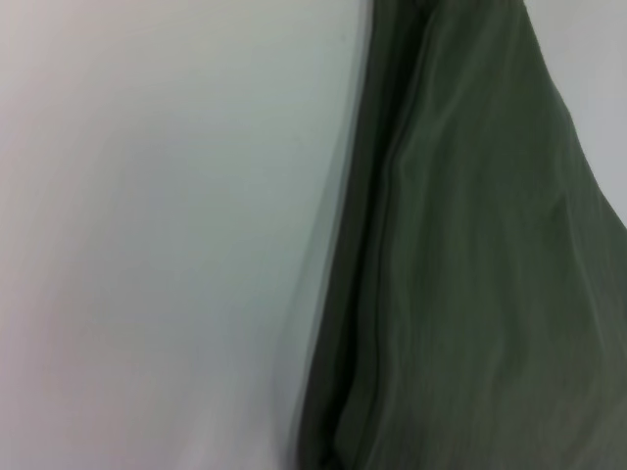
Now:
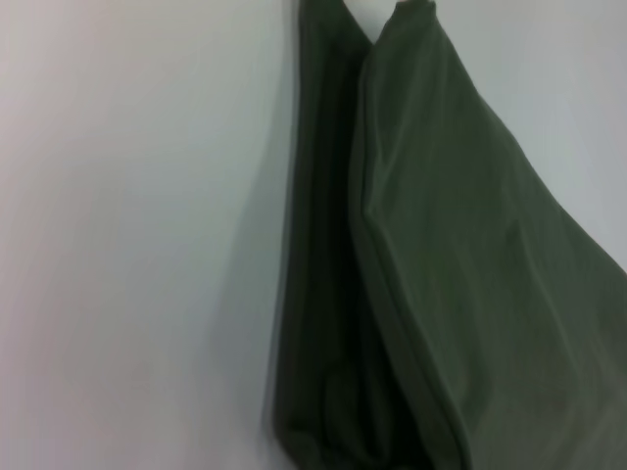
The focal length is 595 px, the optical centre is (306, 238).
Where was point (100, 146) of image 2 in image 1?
[183, 55]
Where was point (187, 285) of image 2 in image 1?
[251, 208]
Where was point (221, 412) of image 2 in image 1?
[272, 337]
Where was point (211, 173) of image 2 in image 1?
[281, 102]
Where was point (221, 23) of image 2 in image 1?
out of view
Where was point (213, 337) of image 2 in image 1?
[270, 263]
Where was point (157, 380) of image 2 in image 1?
[217, 294]
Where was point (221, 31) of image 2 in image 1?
out of view
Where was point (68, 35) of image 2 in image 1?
out of view
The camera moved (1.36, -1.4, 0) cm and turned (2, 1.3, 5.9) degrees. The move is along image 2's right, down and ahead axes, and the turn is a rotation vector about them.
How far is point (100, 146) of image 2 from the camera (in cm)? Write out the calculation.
Same point in image 1: (183, 55)
Lens distortion: small
Without the rotation = (183, 55) rotated by (-2, -1.3, -5.9) degrees = (153, 91)
Parallax in y = 91 - 146 = -55 px
Pixels from centre = 91 - 238 = -147 px
Depth = (focal length * move down - pixels from centre * move ahead) / parallax = (595 * (-1.4) - (-147) * 0) / (-55) = (-833 - 0) / (-55) = -833 / (-55) = 15.1 cm
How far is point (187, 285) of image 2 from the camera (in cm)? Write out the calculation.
Same point in image 1: (251, 208)
Lens distortion: small
Without the rotation = (251, 208) rotated by (-2, -1.3, -5.9) degrees = (236, 235)
Parallax in y = 235 - 285 = -50 px
Pixels from centre = 235 - 238 = -3 px
Depth = (focal length * move down - pixels from centre * move ahead) / parallax = (595 * (-1.4) - (-3) * 0) / (-50) = (-833 - 0) / (-50) = -833 / (-50) = 16.7 cm
